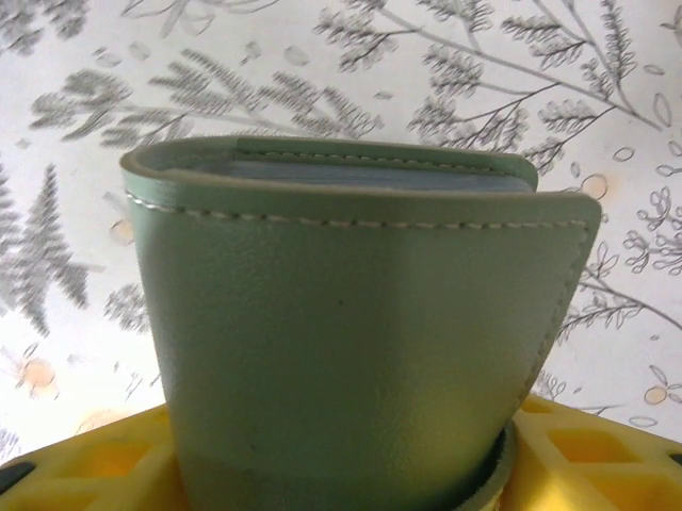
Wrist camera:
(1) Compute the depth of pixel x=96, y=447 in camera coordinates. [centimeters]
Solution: approximately 7 cm
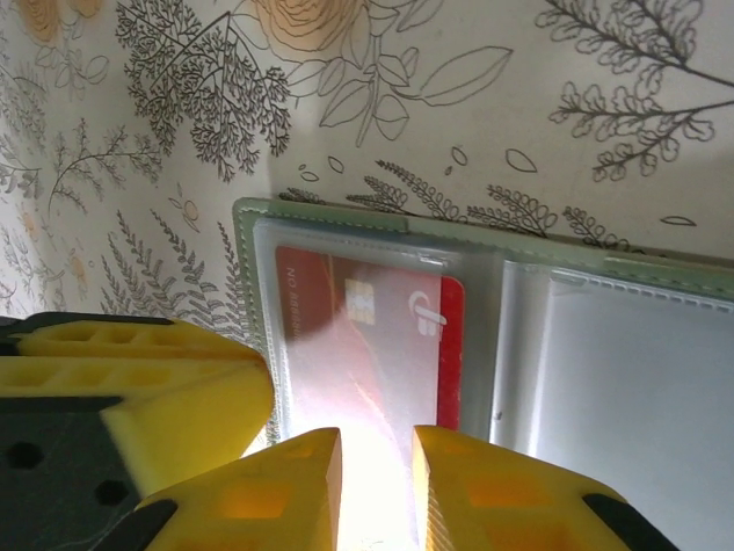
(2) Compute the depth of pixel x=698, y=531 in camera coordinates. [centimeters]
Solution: approximately 8 cm
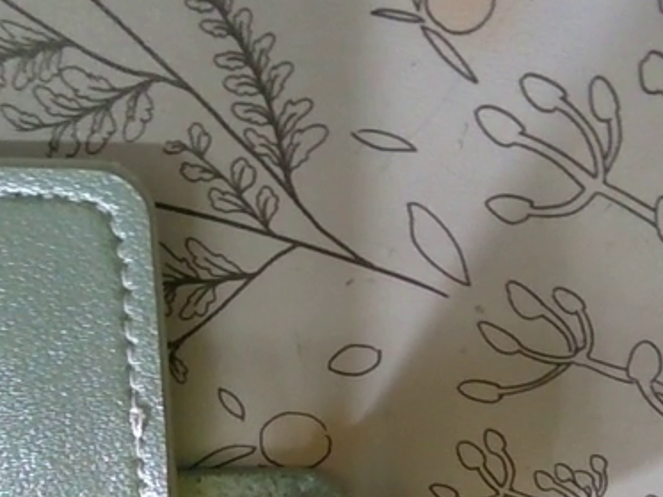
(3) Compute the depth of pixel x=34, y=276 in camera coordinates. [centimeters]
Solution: approximately 8 cm
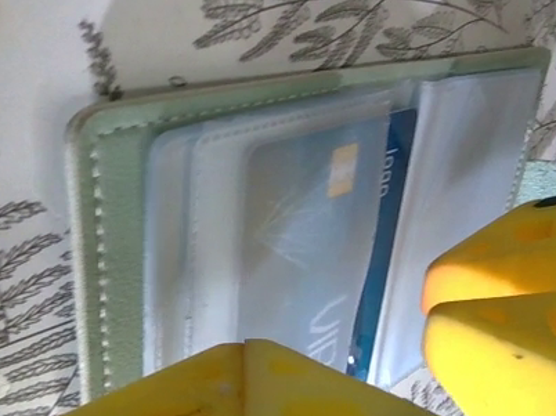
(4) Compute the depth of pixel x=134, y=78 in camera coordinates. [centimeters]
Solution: approximately 8 cm
